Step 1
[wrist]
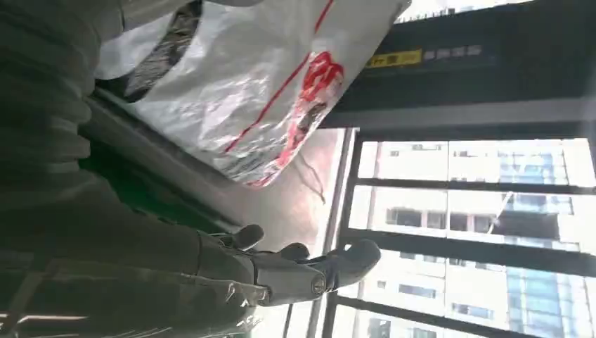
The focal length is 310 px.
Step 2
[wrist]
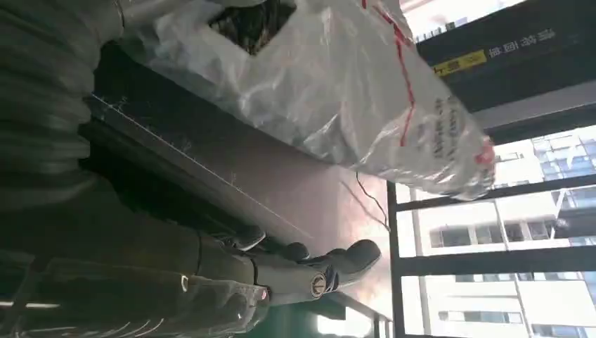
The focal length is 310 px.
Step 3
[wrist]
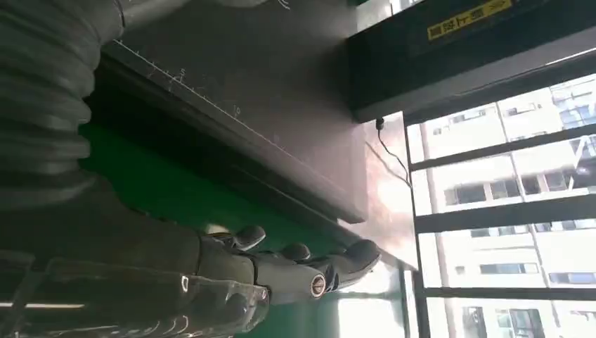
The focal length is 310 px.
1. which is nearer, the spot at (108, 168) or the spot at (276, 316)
the spot at (108, 168)
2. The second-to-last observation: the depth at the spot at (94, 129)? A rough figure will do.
167 millimeters
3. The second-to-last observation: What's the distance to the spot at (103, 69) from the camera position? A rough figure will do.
172 millimeters
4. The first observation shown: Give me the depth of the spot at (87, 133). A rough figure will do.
224 millimeters
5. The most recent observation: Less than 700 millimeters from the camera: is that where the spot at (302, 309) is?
yes
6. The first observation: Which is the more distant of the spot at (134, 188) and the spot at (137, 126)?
the spot at (134, 188)
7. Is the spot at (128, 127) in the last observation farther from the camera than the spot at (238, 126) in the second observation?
no
